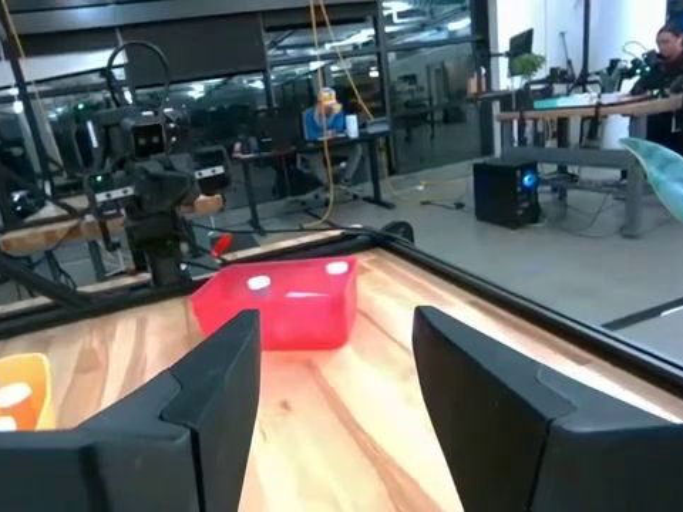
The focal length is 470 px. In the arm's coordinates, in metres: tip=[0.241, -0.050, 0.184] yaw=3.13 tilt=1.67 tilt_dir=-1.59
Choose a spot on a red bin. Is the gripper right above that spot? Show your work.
Red bin: at (276, 302)
Going straight down, the gripper lands: below the picture
Offset right in the picture: about -0.059 m
Offset up in the picture: about 0.368 m
Picture right, in the arm's axes = (cos(yaw), sin(yaw)) = (cos(3.13), sin(3.13)) = (-1.000, 0.012)
Picture up, in the arm's axes = (-sin(yaw), cos(yaw)) = (-0.012, -1.000)
Move = offset right * picture right + offset up * picture up = -0.059 * (-1.000, 0.012) + 0.368 * (-0.012, -1.000) = (0.055, -0.369) m
Goal = tip + move = (0.241, -0.050) + (0.055, -0.369) = (0.296, -0.419) m
Length of the move = sqrt(0.055^2 + (-0.369)^2) = 0.373 m
Lined up (within 0.02 m)? 0.373 >= 0.02, so no
